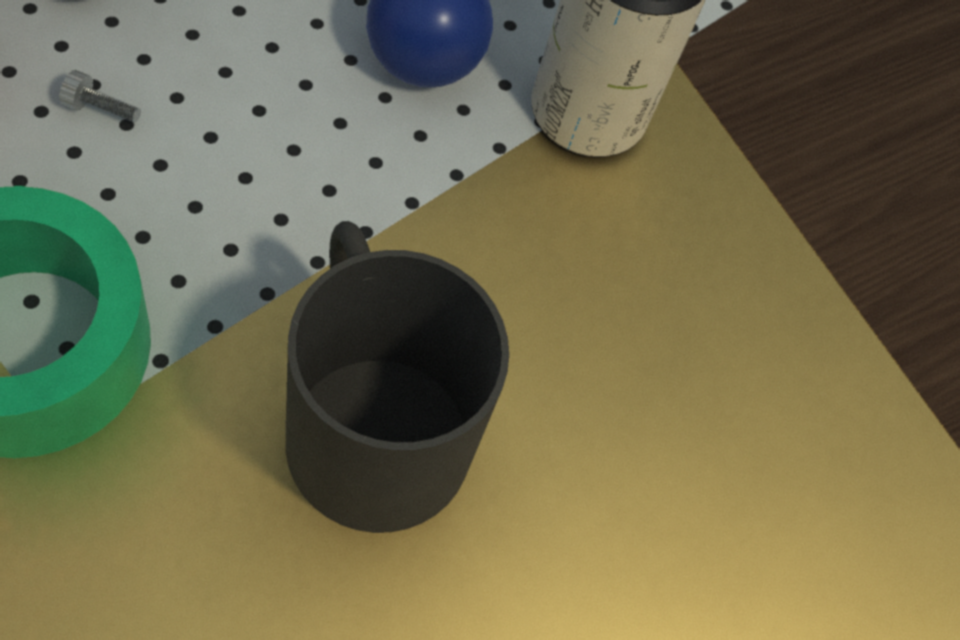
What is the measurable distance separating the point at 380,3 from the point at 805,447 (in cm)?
30.8

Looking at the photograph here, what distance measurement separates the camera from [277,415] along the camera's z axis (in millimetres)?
560

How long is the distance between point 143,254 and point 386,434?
5.89 inches

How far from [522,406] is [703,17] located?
0.280m

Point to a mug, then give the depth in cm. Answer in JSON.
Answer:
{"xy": [390, 383], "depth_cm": 57.1}

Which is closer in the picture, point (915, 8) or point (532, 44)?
point (532, 44)

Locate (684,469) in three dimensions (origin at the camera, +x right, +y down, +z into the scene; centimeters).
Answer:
(9.8, 7.2, 57.9)

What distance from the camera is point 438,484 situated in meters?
0.502

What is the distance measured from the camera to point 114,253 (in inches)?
20.91

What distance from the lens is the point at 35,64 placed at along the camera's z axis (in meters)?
0.627

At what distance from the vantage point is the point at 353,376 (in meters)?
0.570

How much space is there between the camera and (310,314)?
0.487 m

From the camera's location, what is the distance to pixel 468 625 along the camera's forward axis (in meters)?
0.529

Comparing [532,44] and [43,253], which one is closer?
[43,253]

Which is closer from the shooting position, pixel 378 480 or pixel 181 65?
pixel 378 480

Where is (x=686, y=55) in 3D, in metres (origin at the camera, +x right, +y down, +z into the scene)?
(0.297, -0.380, 1.737)

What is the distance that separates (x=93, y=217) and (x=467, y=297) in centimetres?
17.6

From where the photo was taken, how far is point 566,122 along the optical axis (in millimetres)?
631
